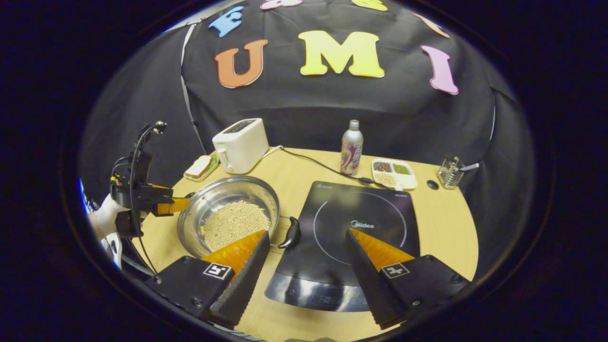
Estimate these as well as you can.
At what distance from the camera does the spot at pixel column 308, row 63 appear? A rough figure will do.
45 centimeters.

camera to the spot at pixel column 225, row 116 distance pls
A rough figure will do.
66 centimeters.

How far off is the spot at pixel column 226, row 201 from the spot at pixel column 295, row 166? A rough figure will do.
26 centimeters.

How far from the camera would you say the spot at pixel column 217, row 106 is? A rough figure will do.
63 centimeters.

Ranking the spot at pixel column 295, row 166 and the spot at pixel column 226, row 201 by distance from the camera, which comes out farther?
The spot at pixel column 295, row 166.

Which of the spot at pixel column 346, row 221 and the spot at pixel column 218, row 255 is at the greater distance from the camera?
The spot at pixel column 346, row 221.

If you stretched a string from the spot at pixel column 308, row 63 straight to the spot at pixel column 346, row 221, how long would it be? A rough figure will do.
63 centimeters.

